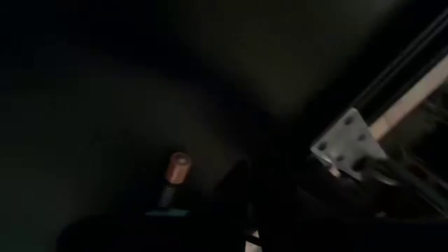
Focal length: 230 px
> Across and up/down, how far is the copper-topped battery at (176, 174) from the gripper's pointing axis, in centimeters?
4.3 centimeters left; 2.7 centimeters down.
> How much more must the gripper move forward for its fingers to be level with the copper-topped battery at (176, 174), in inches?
1.4 inches.
